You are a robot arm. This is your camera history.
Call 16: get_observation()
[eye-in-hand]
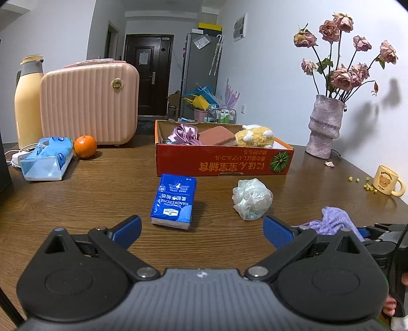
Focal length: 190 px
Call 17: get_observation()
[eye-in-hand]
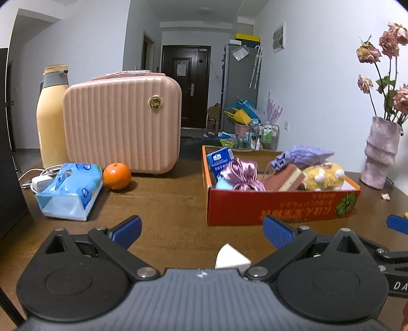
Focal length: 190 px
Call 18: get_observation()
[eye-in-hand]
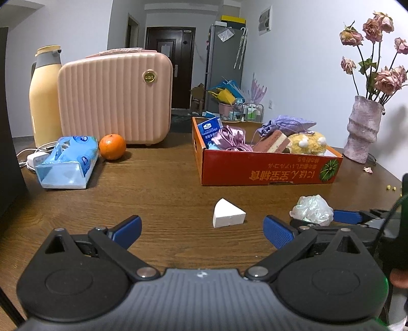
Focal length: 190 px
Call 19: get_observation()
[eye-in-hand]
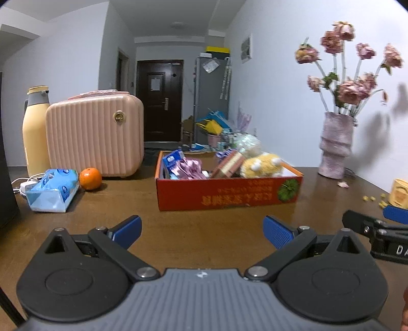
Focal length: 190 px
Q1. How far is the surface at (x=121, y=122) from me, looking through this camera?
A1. 0.459 meters

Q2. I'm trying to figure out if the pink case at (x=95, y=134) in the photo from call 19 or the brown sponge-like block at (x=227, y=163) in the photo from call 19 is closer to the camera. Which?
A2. the brown sponge-like block

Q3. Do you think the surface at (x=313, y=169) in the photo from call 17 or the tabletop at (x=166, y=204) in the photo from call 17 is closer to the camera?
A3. the surface at (x=313, y=169) in the photo from call 17

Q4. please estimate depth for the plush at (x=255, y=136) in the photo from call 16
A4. 0.419 meters

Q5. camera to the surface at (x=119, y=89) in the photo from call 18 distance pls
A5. 0.385 meters

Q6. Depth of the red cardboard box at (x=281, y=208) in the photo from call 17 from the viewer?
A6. 0.296 meters

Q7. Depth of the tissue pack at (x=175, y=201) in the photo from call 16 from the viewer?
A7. 0.257 meters

